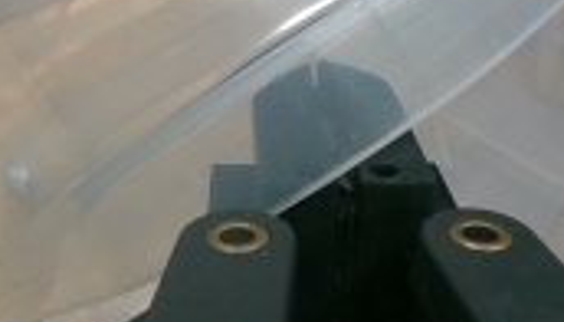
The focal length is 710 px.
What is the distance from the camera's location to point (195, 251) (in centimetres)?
7.6

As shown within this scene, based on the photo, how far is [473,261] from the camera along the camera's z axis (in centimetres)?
7.4

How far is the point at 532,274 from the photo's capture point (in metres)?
0.07

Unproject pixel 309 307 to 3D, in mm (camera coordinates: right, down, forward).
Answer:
(3, 18, 90)

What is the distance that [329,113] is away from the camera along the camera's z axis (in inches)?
3.88

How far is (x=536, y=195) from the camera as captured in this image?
40.8cm

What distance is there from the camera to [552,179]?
1.376 feet

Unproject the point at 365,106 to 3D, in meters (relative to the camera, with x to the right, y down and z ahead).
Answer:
(0.011, -0.008, 0.099)

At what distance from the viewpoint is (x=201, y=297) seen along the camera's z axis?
2.71 inches

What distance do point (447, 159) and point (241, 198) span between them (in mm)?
334

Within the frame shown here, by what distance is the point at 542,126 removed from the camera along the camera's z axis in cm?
44.8

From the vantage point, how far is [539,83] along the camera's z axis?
1.555 ft

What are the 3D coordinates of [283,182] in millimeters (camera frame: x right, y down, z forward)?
(0, 3, 94)
